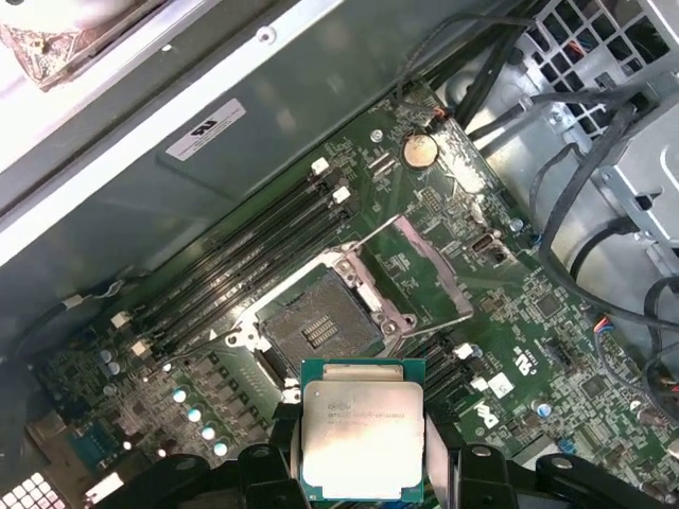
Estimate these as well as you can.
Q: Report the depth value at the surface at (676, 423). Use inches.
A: 10.1
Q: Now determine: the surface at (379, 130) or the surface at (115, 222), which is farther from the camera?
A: surface at (379, 130)
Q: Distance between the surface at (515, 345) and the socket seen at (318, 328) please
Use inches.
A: 4.8
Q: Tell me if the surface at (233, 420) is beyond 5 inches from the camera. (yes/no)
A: Yes
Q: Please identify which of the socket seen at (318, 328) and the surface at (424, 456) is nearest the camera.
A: surface at (424, 456)
